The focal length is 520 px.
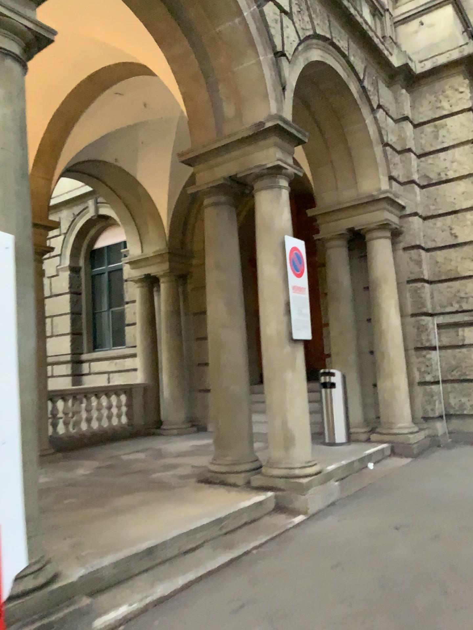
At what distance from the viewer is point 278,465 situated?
4895 mm

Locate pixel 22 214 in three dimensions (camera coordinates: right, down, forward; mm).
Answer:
(-1138, -502, 2797)

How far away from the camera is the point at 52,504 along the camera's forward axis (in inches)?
172

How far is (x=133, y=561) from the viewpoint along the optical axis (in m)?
3.33

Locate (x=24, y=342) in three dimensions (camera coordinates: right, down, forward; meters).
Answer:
(-1.10, 0.18, 2.74)

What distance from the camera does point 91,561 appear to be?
3.14m

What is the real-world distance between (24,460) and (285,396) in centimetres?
275

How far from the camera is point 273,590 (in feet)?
10.4

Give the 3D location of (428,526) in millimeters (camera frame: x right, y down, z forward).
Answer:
(1519, 1719, 4121)

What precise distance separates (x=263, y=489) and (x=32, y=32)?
400cm

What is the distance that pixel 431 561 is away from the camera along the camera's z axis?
11.5 feet

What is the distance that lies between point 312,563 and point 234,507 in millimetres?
910

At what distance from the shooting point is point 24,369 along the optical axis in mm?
2723

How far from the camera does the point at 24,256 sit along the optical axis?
279 centimetres

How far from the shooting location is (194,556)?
12.0 feet

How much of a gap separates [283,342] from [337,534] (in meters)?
1.72
